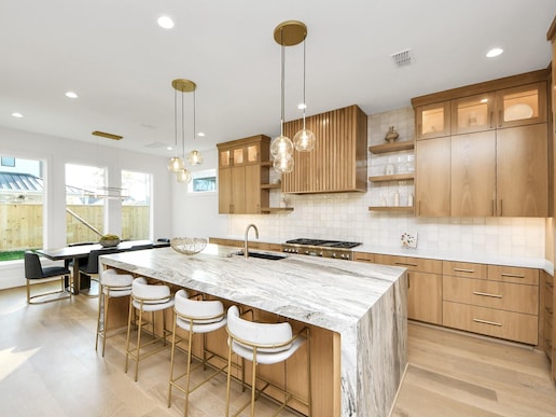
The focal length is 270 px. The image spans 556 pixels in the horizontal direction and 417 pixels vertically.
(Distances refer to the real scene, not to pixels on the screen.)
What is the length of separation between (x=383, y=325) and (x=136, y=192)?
20.4ft

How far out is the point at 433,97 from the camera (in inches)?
134

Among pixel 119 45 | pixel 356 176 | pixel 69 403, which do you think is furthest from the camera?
pixel 356 176

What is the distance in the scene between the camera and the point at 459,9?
2038 mm

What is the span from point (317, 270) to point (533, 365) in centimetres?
217

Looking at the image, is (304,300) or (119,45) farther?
(119,45)

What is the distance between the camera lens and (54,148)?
477 centimetres

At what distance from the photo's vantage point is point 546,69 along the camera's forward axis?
2.91 metres

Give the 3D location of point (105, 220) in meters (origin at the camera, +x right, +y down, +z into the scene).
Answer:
(-3.76, 0.26, 5.51)

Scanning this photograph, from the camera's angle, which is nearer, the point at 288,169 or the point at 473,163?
the point at 288,169

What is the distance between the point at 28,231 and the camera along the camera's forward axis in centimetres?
458

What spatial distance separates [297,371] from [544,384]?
2024mm

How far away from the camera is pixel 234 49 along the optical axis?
2.36m

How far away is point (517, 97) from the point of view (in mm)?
3103

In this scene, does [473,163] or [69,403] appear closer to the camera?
[69,403]

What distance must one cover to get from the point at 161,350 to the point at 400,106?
161 inches

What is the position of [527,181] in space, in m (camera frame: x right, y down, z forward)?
(2.50, -0.26, 3.01)

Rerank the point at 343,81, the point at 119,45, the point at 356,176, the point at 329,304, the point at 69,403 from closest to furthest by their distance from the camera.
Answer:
the point at 329,304 < the point at 69,403 < the point at 119,45 < the point at 343,81 < the point at 356,176

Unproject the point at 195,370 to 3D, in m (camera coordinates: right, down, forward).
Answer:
(-0.71, 1.37, 2.20)

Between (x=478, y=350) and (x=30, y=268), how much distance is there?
5.54 metres

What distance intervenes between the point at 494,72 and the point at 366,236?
7.51 ft

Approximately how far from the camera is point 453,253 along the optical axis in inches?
136

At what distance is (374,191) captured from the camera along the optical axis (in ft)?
13.5
